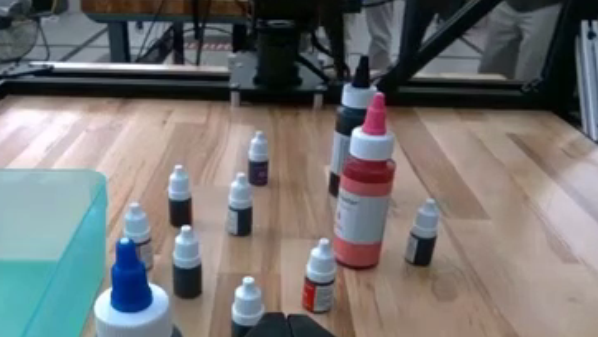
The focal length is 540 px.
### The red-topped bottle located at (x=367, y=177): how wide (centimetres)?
3.2 centimetres

